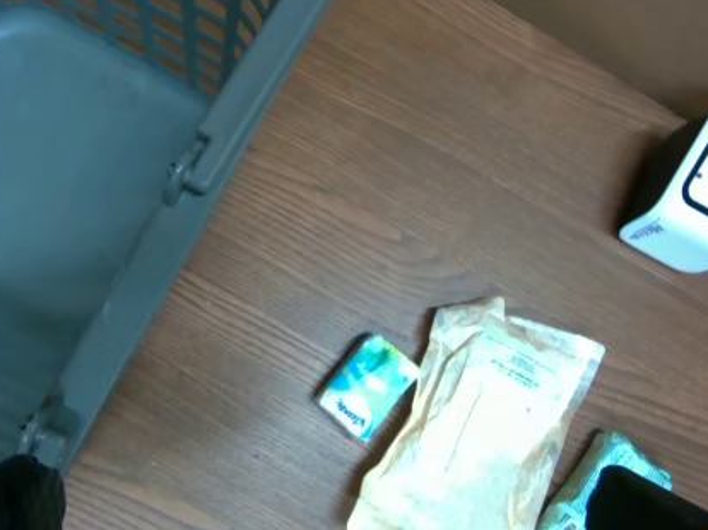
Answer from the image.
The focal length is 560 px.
1. To close up the space between the gripper and the small teal packet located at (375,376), which way should the gripper move sideways?
(A) left
(B) right
B
2. Is the claw currently positioned left of the beige pouch?
(A) Yes
(B) No
A
3. If we drive the gripper forward 18 centimetres, do the fingertips stop short of the point where they'd be even with the beige pouch?
(A) No
(B) Yes
B
4. Assuming the small teal packet stays put, should the beige pouch be carried down or up in the picture to reach it?
(A) up
(B) down
A
